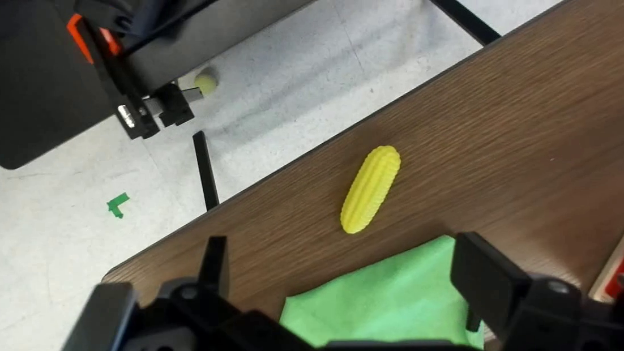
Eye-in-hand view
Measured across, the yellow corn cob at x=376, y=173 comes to 0.037 m.
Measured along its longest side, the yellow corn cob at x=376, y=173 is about 0.099 m.
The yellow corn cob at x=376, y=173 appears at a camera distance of 0.414 m.
